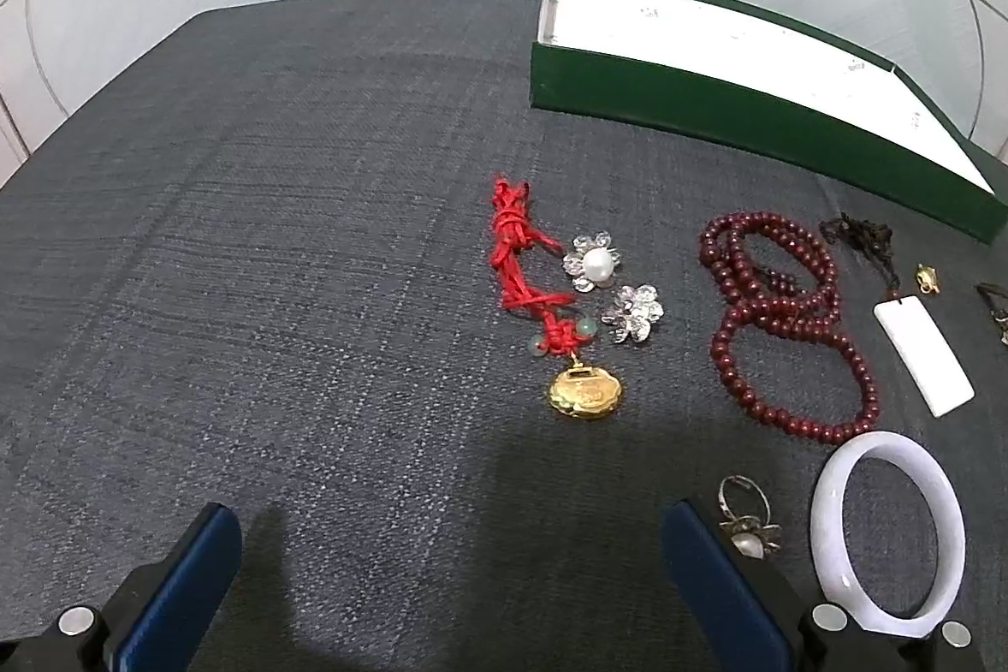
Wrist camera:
**Question:** Does the small gold charm at (582, 393) stretch wider than 4 cm? Return JSON.
**Answer:** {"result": false}

